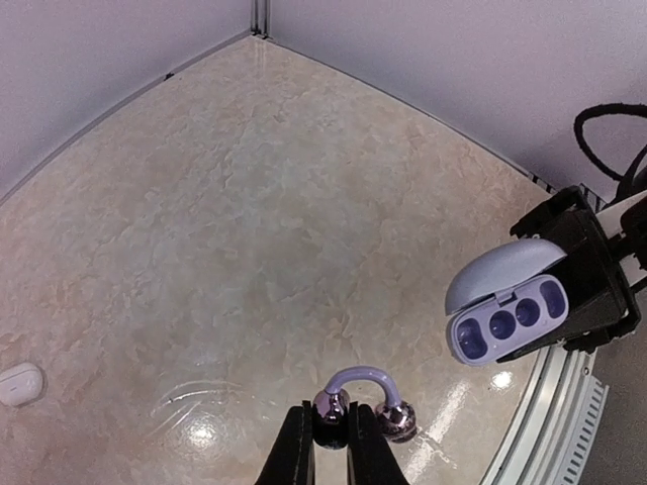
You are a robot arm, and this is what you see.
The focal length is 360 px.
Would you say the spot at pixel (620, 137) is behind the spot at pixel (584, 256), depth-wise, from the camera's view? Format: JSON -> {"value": true}
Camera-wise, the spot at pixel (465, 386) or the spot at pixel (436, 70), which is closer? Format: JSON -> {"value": "spot at pixel (465, 386)"}
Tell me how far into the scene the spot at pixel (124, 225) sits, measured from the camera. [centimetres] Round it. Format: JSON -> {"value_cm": 39}
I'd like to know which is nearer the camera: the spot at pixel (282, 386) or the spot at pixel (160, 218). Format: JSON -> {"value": "spot at pixel (282, 386)"}
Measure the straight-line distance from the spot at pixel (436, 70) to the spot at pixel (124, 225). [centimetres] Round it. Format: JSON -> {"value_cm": 56}
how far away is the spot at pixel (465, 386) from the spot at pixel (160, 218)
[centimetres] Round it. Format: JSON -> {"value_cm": 39}
